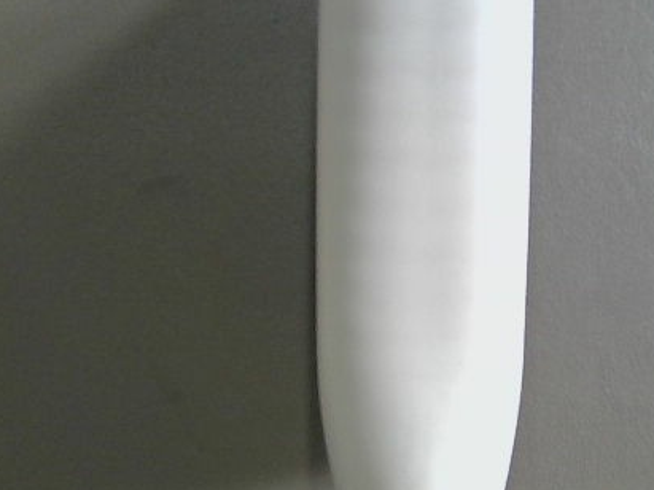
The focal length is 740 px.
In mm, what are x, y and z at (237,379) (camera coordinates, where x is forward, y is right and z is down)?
(201, -24, 37)

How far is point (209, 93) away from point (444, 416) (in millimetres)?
131

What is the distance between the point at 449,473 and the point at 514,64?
0.060 meters

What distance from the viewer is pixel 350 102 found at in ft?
0.355

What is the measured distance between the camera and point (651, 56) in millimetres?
197

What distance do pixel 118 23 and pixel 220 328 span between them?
87 mm

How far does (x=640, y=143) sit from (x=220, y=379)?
130mm

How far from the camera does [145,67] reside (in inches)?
8.04

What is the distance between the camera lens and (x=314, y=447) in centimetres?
19.9

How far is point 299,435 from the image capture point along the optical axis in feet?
0.654

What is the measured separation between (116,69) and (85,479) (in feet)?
0.370

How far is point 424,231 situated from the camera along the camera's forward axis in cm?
10.2

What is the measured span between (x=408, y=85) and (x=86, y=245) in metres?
0.127

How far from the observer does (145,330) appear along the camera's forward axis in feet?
0.664

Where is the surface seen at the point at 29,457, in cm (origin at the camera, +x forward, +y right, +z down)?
(20.3, -8.2, 5.9)

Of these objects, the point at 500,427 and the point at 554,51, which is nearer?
the point at 500,427

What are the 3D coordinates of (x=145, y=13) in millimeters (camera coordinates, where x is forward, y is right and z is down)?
(205, -49, -62)

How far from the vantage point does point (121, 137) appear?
0.204 meters

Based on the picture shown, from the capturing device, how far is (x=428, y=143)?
10.3cm

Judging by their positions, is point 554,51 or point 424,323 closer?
point 424,323

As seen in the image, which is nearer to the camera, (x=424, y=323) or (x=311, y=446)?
(x=424, y=323)
